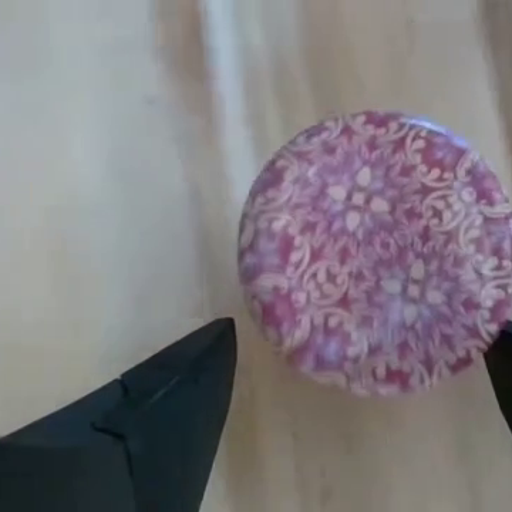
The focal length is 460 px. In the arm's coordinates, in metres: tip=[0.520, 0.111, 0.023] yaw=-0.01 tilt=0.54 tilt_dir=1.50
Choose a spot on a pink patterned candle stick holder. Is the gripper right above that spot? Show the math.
Pink patterned candle stick holder: at (377, 252)
Going straight down, the gripper lands at: (372, 336)
Offset right in the picture ≈ -0.001 m
Offset up in the picture ≈ 0.016 m
Picture right, in the arm's axes = (cos(yaw), sin(yaw)) = (cos(-0.01), sin(-0.01)) = (1.000, -0.010)
Picture up, in the arm's axes = (-sin(yaw), cos(yaw)) = (0.010, 1.000)
Move = offset right × picture right + offset up × picture up = -0.001 × (1.000, -0.010) + 0.016 × (0.010, 1.000) = (-0.001, 0.016) m
New position = tip + move = (0.520, 0.111) + (-0.001, 0.016) = (0.519, 0.127) m
Length of the move = √((-0.001)² + 0.016²) = 0.016 m
Lined up (within 0.02 m)? 0.016 < 0.02, so yes
